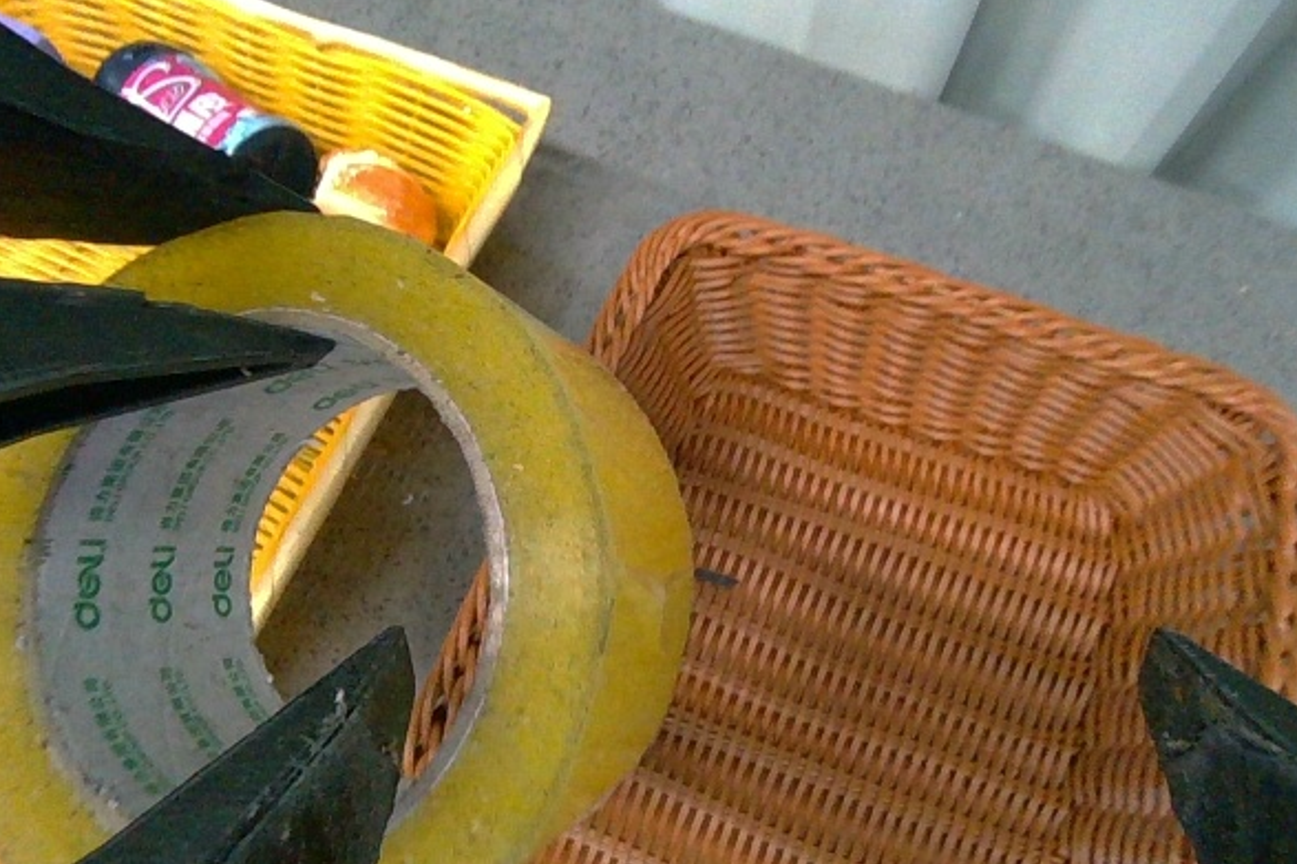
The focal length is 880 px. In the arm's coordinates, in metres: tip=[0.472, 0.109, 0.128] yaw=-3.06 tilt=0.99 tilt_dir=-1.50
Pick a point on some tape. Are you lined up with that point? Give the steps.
Tape: at (336, 553)
Where the gripper would land, going straight down: (692, 809)
Gap right in the image ~ -0.133 m
Gap up in the image ~ 0.088 m
Image right, in the arm's axes = (cos(yaw), sin(yaw)) = (cos(-3.06), sin(-3.06)) = (-0.997, -0.082)
Image up, in the arm's axes = (-sin(yaw), cos(yaw)) = (0.082, -0.997)
Move = gap right * image right + gap up * image up = -0.133 * (-0.997, -0.082) + 0.088 * (0.082, -0.997) = (0.140, -0.077) m
New position = tip + move = (0.472, 0.109) + (0.140, -0.077) = (0.612, 0.032) m
Length of the move = sqrt(0.140**2 + (-0.077)**2) = 0.160 m
Lined up (within 0.02 m)? 0.160 >= 0.02, so no
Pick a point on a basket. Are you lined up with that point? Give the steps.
Basket: at (953, 644)
Where the gripper would land, going straight down: (692, 809)
Gap right in the image ~ 0.094 m
Gap up in the image ~ 0.057 m
Image right, in the arm's axes = (cos(yaw), sin(yaw)) = (cos(-3.06), sin(-3.06)) = (-0.997, -0.082)
Image up, in the arm's axes = (-sin(yaw), cos(yaw)) = (0.082, -0.997)
Move = gap right * image right + gap up * image up = 0.094 * (-0.997, -0.082) + 0.057 * (0.082, -0.997) = (-0.089, -0.065) m
New position = tip + move = (0.472, 0.109) + (-0.089, -0.065) = (0.383, 0.044) m
Length of the move = sqrt((-0.089)**2 + (-0.065)**2) = 0.110 m
Lined up (within 0.02 m)? 0.110 >= 0.02, so no
